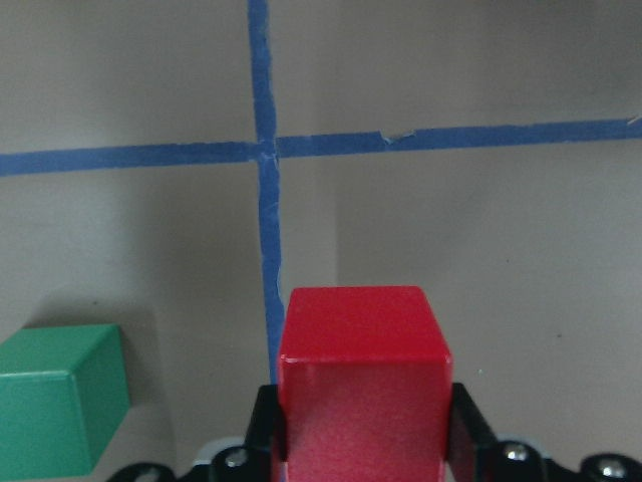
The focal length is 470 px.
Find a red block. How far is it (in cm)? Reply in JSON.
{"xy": [366, 366], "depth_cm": 13.1}
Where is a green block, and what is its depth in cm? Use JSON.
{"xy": [63, 382], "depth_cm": 18.6}
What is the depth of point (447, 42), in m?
0.214
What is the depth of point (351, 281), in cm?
23.7
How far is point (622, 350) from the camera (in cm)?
25.9
